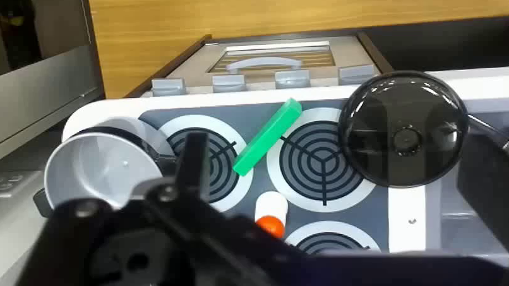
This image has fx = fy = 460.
To start with the leftmost of the two items in the image, which should the arm pick up, the black lid or the green block at <288, 112>?

the green block

To carry the burner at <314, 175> over to the black lid, should the arm head toward the left side of the frame?

no

Viewed upside down, would the black lid look lower in the photo than the burner?

yes

